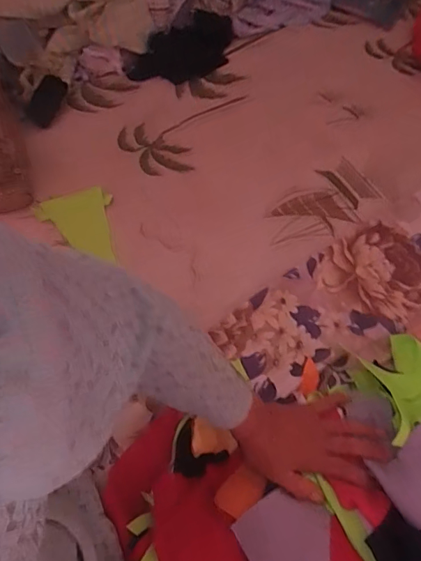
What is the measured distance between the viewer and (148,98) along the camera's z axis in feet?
2.70

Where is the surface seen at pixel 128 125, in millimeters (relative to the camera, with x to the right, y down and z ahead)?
(-150, -280, 789)

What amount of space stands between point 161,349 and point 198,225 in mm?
363

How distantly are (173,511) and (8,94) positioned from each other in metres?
0.79

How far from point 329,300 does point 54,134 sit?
55.6cm

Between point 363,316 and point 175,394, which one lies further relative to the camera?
point 363,316

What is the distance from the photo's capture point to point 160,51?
2.875ft

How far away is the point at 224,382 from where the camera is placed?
430 millimetres

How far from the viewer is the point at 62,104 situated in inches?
33.65

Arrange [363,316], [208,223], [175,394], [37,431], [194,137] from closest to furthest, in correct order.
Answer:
[37,431] → [175,394] → [363,316] → [208,223] → [194,137]

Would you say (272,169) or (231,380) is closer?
(231,380)

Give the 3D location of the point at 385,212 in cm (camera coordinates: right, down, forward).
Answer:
(28.0, -10.7, 70.4)

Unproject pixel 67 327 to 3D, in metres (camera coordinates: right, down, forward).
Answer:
(-0.074, 0.025, 0.220)

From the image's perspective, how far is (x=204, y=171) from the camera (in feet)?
2.49

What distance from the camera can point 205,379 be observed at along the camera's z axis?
414 millimetres

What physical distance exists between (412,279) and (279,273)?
0.649ft

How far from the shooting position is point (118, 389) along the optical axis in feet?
0.95

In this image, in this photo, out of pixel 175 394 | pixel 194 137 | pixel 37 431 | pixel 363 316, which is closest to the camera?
pixel 37 431

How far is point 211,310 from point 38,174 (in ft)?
1.32

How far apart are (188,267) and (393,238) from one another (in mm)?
324

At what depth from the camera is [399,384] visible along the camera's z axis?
539 millimetres

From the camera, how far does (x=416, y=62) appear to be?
35.04 inches

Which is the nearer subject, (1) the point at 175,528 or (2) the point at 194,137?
(1) the point at 175,528
